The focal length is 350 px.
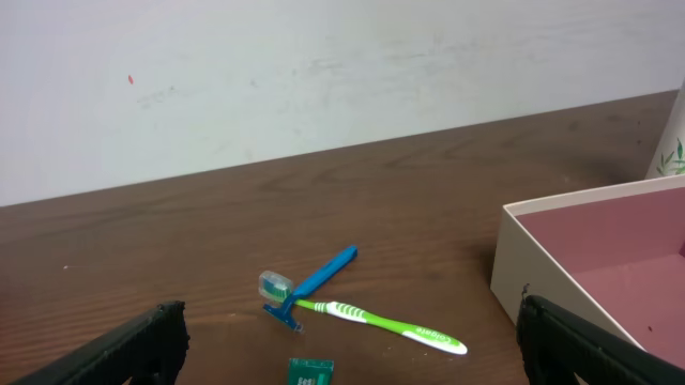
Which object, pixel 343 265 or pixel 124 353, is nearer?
pixel 124 353

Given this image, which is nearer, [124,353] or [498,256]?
[124,353]

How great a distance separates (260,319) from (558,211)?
26.9cm

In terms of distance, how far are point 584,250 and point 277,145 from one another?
0.463 m

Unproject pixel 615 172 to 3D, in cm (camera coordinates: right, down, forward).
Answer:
(36.1, -2.8, 46.1)

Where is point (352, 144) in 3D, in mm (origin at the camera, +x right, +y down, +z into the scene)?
(12, -87, 628)

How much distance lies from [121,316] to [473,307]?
13.04 inches

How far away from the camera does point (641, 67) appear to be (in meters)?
0.657

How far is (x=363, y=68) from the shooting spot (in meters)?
0.563

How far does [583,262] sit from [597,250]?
0.051 ft

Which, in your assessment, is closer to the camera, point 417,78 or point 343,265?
point 343,265

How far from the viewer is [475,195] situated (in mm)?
452

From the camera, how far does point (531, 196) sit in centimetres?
43.6

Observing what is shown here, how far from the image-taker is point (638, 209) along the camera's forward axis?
11.30 inches

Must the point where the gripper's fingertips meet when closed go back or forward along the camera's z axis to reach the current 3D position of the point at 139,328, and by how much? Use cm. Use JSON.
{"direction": "back", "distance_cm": 2.0}

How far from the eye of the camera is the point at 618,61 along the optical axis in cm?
64.1

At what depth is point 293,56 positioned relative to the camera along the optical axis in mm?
535

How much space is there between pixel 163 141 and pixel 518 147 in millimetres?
575

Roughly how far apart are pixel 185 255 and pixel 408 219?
0.267 meters

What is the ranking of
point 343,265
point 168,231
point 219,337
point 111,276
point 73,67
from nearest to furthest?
point 219,337 → point 343,265 → point 111,276 → point 168,231 → point 73,67

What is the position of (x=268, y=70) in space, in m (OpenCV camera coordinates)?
(-0.121, -0.191, 0.538)

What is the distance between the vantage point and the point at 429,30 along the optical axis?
1.814 ft

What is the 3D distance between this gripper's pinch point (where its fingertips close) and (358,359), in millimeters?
201

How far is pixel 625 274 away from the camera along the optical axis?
31.2 centimetres

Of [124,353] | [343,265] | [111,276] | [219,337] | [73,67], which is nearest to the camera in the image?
[124,353]

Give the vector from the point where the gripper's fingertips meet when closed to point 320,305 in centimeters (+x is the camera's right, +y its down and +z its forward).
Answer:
(-2.2, 6.7, 21.6)

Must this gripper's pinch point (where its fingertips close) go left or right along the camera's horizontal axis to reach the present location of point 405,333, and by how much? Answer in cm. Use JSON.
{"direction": "right", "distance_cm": 4.9}
